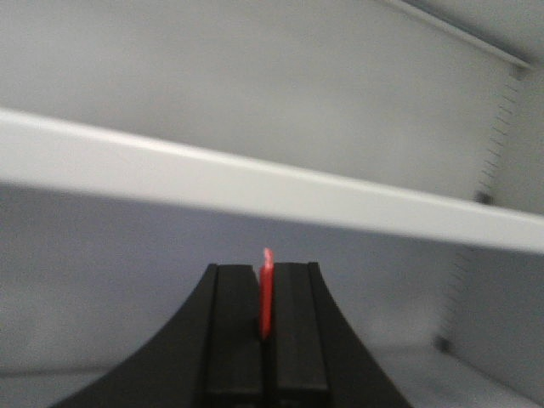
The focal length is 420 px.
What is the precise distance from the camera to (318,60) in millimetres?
547

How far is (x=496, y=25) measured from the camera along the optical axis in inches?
23.90

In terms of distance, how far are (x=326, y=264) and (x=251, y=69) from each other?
0.964 feet

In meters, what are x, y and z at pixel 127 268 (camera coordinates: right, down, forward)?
(-0.152, 0.095, 0.473)

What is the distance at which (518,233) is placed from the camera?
212 mm

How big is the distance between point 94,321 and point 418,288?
508 mm

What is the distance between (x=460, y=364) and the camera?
2.241 ft

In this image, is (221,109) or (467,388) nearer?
(221,109)

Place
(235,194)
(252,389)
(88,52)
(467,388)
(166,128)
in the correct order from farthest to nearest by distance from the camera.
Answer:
(467,388) > (166,128) > (88,52) > (235,194) > (252,389)

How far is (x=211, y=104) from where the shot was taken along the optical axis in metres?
0.491

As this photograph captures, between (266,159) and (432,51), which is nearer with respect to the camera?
(266,159)

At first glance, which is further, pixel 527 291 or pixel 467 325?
pixel 467 325

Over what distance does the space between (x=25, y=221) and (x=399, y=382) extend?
510 millimetres

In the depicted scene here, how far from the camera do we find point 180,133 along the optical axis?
47.9 centimetres

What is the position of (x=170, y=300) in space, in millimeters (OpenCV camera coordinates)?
(-110, 140, 503)

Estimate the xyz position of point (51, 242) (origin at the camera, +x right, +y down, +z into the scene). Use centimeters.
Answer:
(-21.7, 6.0, 43.3)

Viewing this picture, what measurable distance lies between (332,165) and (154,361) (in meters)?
0.530

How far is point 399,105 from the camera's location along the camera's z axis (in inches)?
24.56

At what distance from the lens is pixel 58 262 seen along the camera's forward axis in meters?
0.439

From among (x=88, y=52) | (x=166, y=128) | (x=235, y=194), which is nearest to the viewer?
(x=235, y=194)

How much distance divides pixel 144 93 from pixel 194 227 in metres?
0.165

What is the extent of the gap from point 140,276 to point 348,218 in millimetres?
376

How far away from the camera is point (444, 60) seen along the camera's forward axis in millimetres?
647
